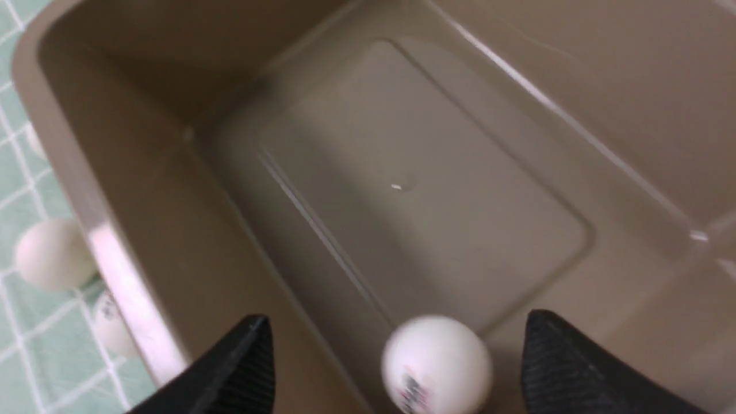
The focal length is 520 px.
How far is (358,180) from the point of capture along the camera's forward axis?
0.276m

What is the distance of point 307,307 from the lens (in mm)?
255

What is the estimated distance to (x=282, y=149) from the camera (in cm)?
29.5

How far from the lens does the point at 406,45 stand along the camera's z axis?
0.991 feet

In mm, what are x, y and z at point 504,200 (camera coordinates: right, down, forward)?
(61, -8, 254)

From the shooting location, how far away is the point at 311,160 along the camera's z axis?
0.943 ft

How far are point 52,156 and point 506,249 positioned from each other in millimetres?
196

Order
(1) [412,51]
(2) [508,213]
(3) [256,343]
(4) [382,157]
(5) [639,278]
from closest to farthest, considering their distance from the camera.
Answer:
1. (3) [256,343]
2. (5) [639,278]
3. (2) [508,213]
4. (4) [382,157]
5. (1) [412,51]

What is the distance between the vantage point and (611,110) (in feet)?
0.776

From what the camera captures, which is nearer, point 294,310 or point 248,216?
point 294,310

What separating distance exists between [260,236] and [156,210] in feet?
0.226

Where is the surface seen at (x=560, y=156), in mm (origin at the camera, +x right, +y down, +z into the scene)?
(89, -29, 256)

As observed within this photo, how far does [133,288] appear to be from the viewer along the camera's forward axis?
171 millimetres

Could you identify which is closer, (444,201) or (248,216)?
(444,201)

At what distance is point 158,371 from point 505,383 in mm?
138

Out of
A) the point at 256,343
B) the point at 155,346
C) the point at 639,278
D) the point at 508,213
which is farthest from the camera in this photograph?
the point at 508,213

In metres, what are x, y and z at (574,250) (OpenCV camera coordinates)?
(0.088, 0.015, 0.237)

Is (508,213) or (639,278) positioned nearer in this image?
(639,278)

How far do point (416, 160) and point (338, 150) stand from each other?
0.146 feet

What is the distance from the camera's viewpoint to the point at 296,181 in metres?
0.284

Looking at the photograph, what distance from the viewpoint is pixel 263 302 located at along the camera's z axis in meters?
0.233

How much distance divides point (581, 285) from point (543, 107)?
0.307 ft
